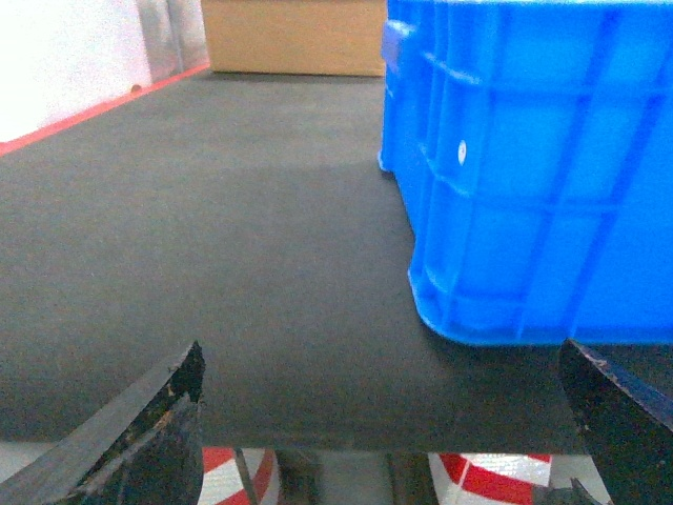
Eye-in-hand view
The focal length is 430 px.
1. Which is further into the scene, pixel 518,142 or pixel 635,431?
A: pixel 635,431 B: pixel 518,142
B
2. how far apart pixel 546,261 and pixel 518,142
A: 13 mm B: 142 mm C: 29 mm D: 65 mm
D
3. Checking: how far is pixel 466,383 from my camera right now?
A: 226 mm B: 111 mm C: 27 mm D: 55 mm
A
